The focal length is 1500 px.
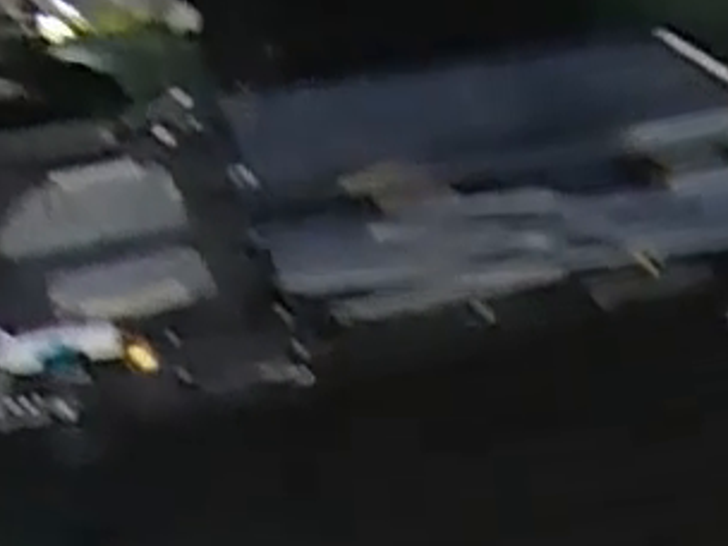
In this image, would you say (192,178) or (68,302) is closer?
(68,302)

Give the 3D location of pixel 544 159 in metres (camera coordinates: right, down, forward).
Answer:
(0.043, -0.027, 0.353)

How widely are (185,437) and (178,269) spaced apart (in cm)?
5.1

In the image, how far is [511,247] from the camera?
0.309 m

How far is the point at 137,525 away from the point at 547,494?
8.0 centimetres

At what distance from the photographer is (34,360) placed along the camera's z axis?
28.3cm

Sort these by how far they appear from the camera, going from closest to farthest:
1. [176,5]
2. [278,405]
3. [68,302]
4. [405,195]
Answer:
[278,405]
[68,302]
[405,195]
[176,5]

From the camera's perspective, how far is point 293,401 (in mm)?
270

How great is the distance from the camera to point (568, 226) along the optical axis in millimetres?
319

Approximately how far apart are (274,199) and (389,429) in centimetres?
9.2

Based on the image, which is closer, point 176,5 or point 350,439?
point 350,439

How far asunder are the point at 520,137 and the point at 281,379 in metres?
0.115

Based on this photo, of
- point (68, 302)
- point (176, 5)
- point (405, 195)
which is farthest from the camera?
point (176, 5)

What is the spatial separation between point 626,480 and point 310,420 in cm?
7.1

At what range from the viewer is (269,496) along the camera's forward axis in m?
0.284

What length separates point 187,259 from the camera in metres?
0.314

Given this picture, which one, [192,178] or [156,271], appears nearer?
[156,271]

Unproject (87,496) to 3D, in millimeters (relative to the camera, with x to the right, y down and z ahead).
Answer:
(-51, 41, 279)

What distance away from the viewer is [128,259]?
0.318 metres

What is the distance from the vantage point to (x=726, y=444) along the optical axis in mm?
304

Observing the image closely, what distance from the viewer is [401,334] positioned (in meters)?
0.285

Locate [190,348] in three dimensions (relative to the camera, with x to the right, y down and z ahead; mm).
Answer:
(-33, 14, 286)

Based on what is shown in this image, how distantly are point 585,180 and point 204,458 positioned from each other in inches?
4.71
